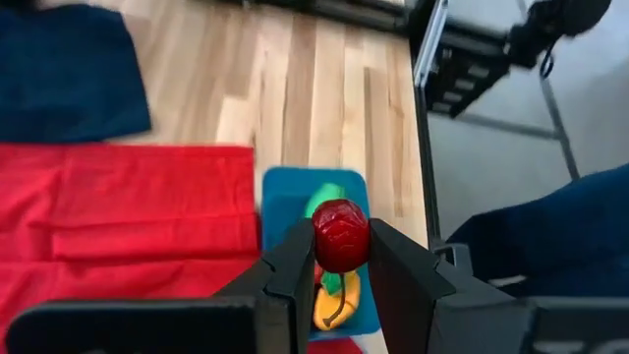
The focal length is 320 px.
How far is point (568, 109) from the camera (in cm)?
208.4
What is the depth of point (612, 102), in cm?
222.9
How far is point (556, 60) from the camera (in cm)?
227.0
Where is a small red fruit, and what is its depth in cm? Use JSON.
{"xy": [339, 220], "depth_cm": 10.1}
